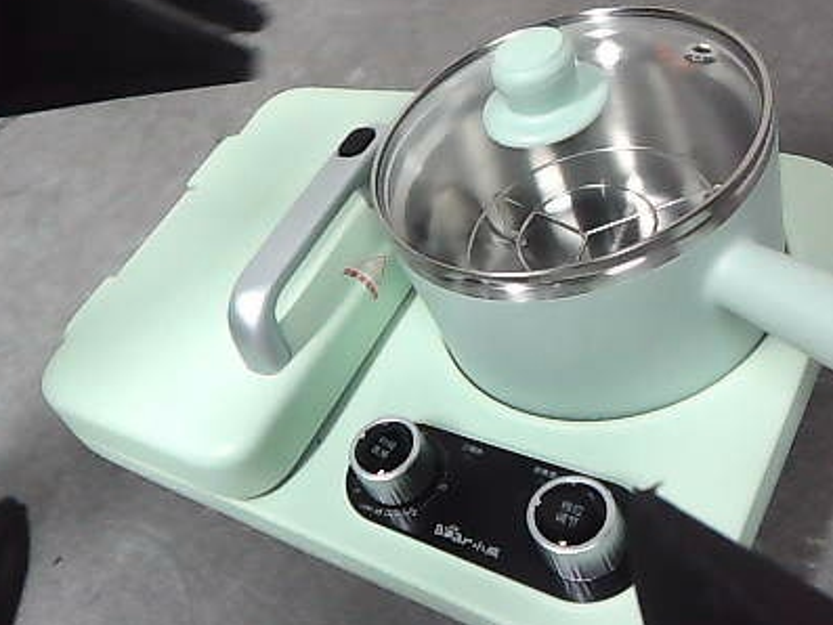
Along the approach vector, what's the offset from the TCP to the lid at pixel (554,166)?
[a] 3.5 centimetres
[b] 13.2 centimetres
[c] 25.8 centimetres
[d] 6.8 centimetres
c
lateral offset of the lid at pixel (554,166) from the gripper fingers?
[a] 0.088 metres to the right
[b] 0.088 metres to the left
a
